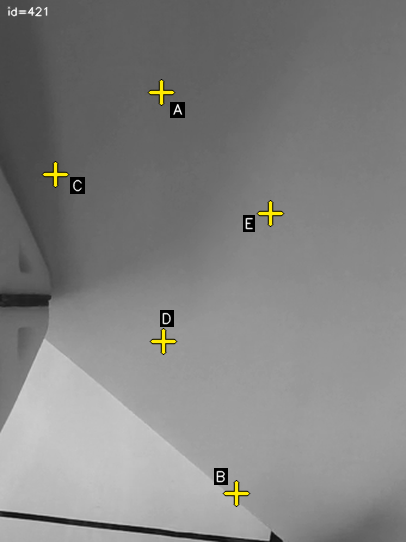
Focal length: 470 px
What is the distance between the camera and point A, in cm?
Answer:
6.9
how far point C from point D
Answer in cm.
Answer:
3.9
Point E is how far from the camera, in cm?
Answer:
7.8
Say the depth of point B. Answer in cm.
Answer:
12.5
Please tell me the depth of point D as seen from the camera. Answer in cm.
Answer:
9.8
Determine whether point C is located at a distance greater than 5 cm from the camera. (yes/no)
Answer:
yes
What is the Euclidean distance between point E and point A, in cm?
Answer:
2.5
